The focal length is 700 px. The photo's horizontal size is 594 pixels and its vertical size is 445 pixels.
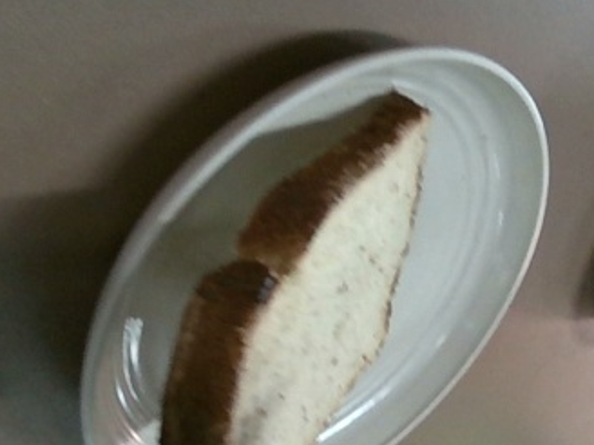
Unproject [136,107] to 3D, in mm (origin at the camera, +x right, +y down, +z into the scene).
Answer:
(-42, -30, 187)

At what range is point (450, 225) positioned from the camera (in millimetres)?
287

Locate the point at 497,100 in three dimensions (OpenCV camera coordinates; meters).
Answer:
(0.071, -0.043, 0.246)

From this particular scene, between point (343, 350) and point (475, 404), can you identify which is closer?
point (343, 350)

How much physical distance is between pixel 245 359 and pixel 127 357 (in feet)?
0.26

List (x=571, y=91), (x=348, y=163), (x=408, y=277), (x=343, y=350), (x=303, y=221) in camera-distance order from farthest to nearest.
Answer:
(x=571, y=91), (x=408, y=277), (x=343, y=350), (x=348, y=163), (x=303, y=221)

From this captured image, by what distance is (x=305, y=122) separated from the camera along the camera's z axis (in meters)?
0.21

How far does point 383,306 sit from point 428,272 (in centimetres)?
5.3

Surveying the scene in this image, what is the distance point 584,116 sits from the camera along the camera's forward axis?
1.070ft

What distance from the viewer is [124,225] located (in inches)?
7.99

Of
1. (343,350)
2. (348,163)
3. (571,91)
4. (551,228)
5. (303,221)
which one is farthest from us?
(551,228)

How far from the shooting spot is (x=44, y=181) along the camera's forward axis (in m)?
0.18

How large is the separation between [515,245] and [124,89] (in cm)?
18.8

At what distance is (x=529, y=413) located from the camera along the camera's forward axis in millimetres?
490

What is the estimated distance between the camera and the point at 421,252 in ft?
0.93

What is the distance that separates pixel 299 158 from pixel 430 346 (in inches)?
5.48

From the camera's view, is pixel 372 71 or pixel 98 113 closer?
pixel 98 113

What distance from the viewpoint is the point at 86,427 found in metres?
0.20

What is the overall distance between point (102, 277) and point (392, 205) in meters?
0.09

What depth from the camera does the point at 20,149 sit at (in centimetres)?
17.4

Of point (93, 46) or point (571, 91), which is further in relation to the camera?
point (571, 91)

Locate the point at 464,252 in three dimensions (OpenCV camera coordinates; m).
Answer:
(0.073, 0.013, 0.301)

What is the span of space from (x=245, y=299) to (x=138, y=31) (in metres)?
0.07
